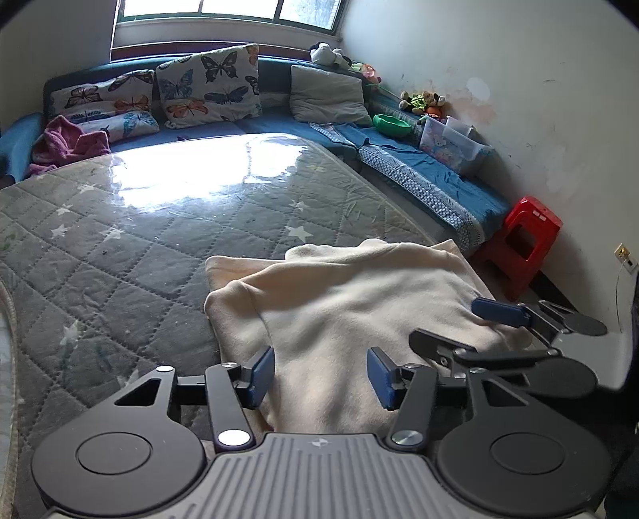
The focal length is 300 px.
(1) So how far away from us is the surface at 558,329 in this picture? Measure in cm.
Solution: 17.3 cm
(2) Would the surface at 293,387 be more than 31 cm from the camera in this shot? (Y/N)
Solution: N
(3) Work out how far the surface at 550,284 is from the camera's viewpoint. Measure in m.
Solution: 1.523 m
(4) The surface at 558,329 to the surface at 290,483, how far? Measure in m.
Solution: 0.225 m
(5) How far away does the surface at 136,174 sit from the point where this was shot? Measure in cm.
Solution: 31.6 cm
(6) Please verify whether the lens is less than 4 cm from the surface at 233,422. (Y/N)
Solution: N
